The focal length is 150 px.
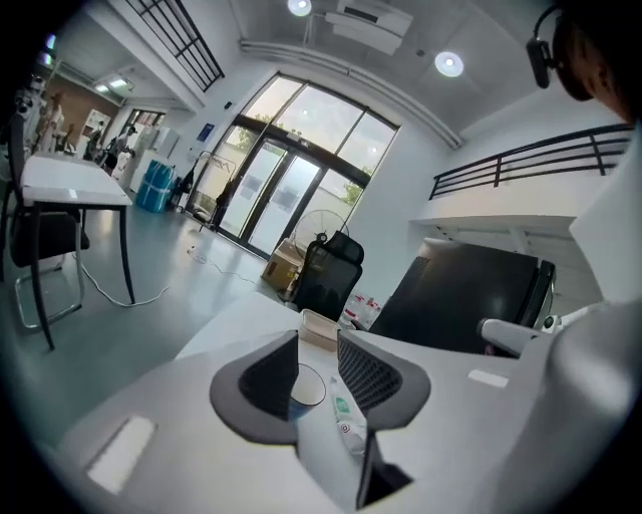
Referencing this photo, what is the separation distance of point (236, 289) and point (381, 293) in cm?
268.9

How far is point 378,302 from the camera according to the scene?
3.033 meters

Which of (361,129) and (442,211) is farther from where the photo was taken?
(361,129)

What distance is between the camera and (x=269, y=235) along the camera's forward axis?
311.7 centimetres

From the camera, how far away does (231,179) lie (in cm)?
275.9

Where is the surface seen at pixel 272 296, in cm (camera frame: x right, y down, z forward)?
(-68.0, 56.6, 204.1)

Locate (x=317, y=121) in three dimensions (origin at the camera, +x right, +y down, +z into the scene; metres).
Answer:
(-0.073, -3.040, 2.760)

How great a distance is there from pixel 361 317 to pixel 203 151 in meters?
4.616

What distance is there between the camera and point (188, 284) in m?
1.238

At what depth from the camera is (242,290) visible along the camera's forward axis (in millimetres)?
1757

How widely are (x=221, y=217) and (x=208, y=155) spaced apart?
1475mm

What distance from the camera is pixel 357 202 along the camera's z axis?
2.979 metres

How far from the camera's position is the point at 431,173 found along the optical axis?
8.904 feet

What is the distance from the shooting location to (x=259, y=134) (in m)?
2.707

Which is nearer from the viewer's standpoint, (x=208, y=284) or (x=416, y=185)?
(x=208, y=284)

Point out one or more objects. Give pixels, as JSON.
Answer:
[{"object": "ceiling air-conditioner", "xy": [370, 16]}, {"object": "railed mezzanine", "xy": [521, 165]}]

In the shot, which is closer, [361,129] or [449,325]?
[449,325]

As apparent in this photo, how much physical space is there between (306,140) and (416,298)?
3612mm
